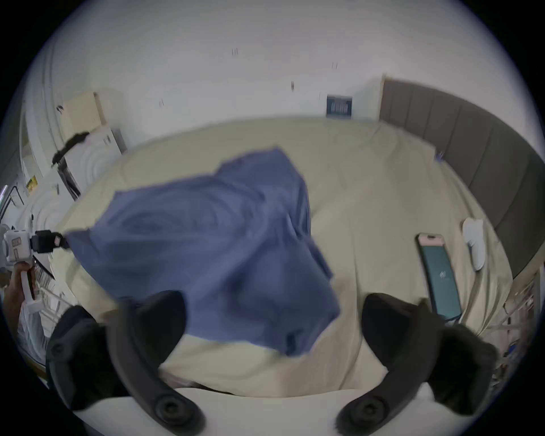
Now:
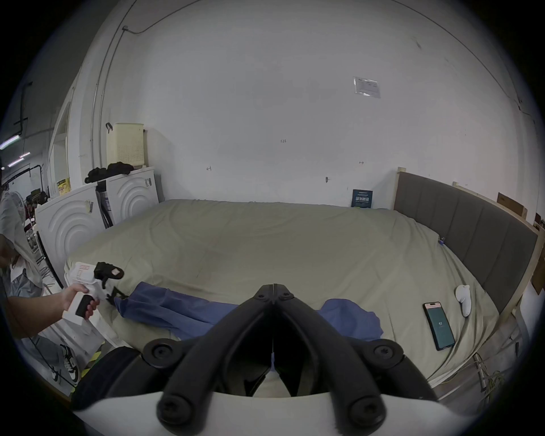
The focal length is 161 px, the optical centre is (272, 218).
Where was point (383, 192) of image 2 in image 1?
[365, 100]
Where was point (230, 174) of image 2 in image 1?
[183, 102]
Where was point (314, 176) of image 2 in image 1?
[277, 84]
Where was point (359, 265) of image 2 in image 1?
[315, 168]
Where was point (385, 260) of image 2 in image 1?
[358, 164]
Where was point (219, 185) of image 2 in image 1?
[174, 116]
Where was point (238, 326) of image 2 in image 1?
on the gripper
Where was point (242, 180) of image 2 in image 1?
[196, 104]
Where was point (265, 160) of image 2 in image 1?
[217, 77]
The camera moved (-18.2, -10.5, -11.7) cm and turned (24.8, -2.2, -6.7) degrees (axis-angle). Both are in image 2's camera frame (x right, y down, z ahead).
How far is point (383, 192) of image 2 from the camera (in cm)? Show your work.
Same point in image 1: (365, 100)
Lens distortion: too large to triangulate
Depth ≈ 112.6 cm
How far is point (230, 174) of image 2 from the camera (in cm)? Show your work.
Same point in image 1: (183, 102)
Lens distortion: too large to triangulate
Depth ≈ 128.7 cm
